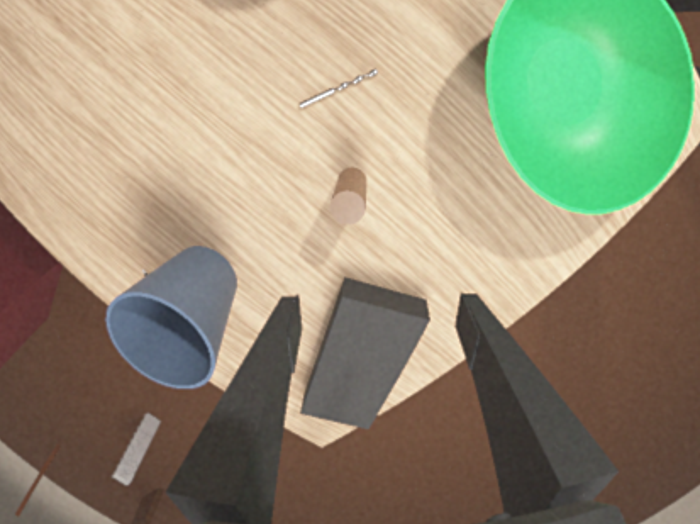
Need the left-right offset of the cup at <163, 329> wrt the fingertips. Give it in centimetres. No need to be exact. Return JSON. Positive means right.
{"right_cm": -17}
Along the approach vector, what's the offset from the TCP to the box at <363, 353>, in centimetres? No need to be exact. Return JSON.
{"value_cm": 11}
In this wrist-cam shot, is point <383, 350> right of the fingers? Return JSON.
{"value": true}
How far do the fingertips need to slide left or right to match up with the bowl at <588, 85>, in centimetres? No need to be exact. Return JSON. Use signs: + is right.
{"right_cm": 16}
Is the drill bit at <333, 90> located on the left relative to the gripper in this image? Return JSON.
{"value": true}
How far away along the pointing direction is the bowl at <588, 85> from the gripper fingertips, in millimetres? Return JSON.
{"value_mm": 122}
